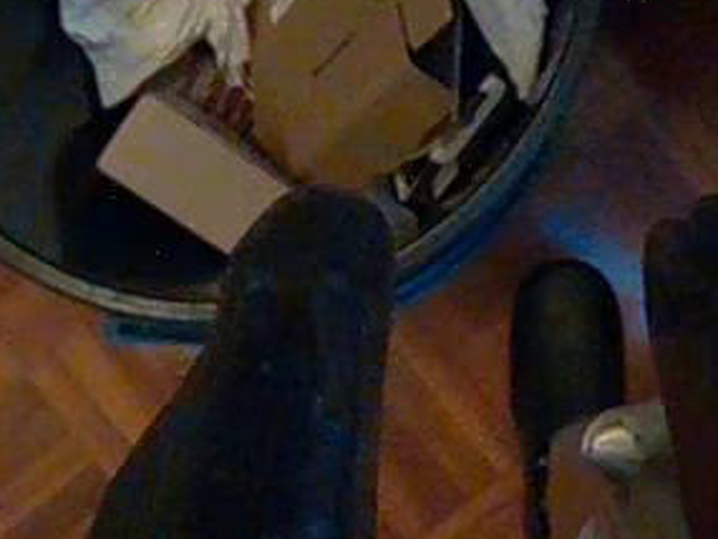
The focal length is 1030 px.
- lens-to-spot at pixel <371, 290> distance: 84 millimeters
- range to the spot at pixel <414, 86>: 392 millimeters
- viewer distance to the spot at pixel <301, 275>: 79 millimeters
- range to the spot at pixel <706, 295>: 83 millimeters
